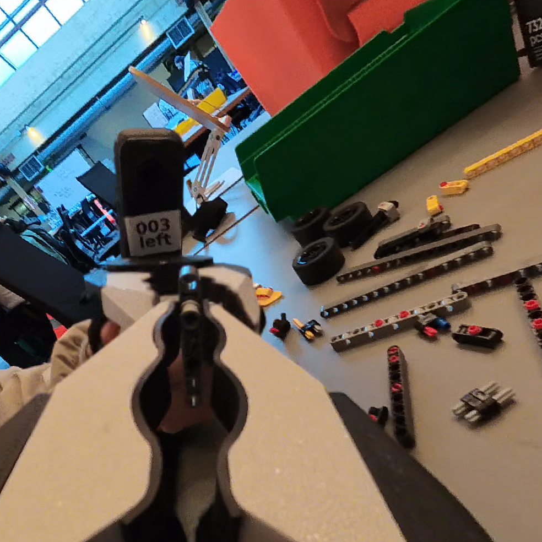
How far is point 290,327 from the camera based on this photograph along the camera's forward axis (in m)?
0.379

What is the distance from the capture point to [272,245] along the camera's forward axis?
58.2 cm

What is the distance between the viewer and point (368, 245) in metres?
0.432

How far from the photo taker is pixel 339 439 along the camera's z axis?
0.082 metres

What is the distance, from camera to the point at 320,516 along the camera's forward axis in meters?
0.066

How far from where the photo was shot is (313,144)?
52.2 centimetres

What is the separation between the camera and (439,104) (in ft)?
1.785
